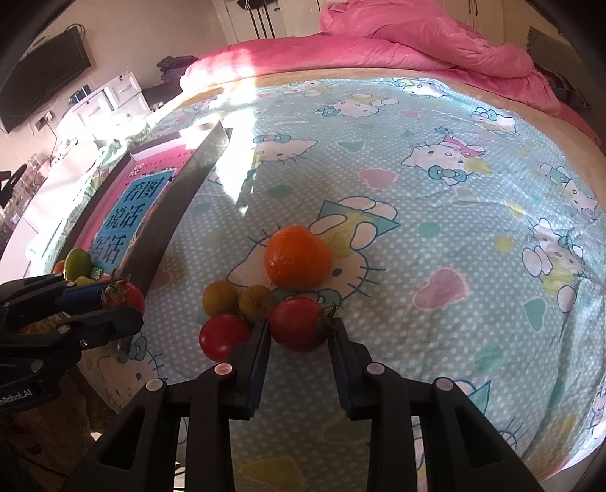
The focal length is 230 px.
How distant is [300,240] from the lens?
137 mm

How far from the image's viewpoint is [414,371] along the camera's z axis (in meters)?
0.10

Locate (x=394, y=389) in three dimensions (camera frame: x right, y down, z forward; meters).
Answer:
(0.030, 0.040, 0.062)

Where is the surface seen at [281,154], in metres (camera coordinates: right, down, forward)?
(-0.021, -0.122, 0.236)

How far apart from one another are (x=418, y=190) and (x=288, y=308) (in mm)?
151

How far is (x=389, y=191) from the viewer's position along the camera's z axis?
178 mm

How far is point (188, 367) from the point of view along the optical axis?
0.439 feet

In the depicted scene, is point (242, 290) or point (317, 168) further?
point (317, 168)

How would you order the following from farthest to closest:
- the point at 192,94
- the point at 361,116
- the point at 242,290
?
the point at 192,94 > the point at 361,116 > the point at 242,290

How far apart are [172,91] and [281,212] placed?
185.6 centimetres

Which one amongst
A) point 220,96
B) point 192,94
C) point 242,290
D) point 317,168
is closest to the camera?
point 242,290

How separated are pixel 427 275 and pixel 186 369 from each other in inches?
6.74

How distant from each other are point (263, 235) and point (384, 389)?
5.63 inches

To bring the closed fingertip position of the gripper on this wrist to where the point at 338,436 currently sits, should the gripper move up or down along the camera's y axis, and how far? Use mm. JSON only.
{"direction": "down", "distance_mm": 52}

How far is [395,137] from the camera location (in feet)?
0.73

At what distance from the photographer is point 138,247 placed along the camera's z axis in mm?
163

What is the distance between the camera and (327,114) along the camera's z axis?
0.28 m

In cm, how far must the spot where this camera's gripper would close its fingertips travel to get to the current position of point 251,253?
7.4

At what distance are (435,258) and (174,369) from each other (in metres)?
0.20

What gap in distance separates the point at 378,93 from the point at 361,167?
0.24m

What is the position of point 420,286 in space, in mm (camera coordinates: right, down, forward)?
(75, 13, 131)

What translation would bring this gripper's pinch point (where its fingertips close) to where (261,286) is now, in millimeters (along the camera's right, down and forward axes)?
(-26, -23, 16)

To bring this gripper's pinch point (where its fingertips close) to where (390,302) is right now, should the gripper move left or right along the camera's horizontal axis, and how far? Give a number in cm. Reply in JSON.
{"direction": "right", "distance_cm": 5.3}

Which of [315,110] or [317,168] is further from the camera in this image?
[315,110]

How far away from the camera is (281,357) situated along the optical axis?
12.8 centimetres

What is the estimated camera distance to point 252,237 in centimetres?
18.1

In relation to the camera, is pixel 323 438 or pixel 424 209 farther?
pixel 424 209
